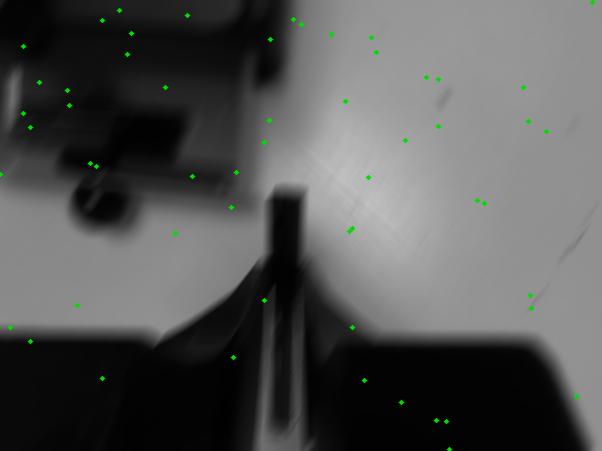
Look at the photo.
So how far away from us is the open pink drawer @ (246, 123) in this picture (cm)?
about 20.8 centimetres
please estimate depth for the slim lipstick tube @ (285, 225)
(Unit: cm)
about 13.6 centimetres
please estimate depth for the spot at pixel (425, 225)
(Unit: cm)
about 22.3 centimetres
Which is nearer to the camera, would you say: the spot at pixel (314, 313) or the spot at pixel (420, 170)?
the spot at pixel (314, 313)
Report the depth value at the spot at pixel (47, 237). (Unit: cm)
about 24.2 centimetres
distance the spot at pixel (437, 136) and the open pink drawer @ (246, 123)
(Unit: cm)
about 11.5 centimetres
